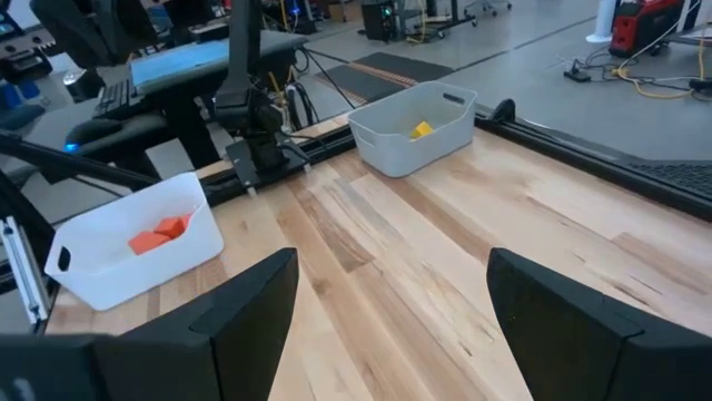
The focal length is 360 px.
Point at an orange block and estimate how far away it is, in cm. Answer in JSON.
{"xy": [147, 240], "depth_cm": 52.0}
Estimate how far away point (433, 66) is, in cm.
362.6
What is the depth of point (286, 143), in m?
0.721
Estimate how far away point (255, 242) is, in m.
0.527
